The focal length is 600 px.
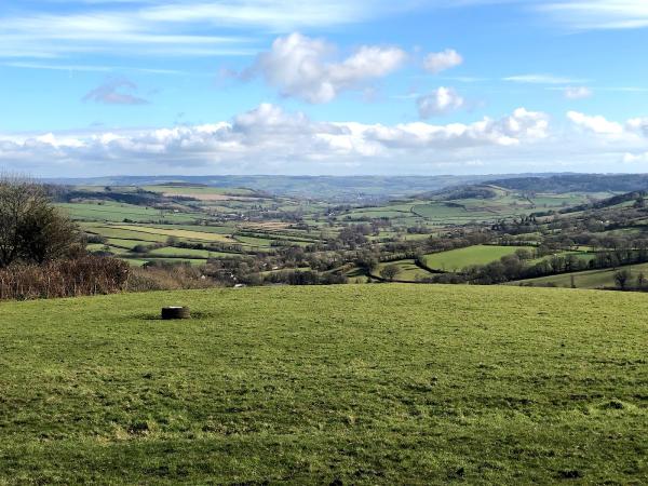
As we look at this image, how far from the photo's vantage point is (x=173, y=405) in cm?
1526

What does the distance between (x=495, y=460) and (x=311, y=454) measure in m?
3.61

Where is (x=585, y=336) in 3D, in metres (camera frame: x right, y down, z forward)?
(9.85, 3.51, 22.50)

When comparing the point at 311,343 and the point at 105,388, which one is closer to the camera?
the point at 105,388

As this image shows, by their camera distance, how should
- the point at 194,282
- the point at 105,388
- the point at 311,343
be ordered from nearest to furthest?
the point at 105,388 → the point at 311,343 → the point at 194,282

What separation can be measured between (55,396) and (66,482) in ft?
16.9

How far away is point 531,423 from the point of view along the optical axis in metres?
13.6

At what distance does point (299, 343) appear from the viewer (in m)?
21.6

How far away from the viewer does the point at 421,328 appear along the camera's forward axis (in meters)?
24.1

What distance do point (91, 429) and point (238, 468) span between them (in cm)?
435

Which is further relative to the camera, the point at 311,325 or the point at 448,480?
the point at 311,325

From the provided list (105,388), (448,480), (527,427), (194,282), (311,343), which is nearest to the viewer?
(448,480)

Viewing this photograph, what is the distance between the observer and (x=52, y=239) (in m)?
48.0

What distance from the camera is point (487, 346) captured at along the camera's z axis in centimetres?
2094

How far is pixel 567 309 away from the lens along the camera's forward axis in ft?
95.2

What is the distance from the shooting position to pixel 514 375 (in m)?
17.3

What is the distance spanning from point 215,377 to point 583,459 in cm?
1011

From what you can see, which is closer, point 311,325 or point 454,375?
point 454,375

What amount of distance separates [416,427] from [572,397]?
4739mm

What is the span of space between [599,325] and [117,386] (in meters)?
18.9

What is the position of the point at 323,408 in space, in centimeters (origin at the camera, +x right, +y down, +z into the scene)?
(-1, 412, 1487)

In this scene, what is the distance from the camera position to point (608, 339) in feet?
71.2

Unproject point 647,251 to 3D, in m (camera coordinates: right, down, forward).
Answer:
(41.41, 1.04, 76.62)
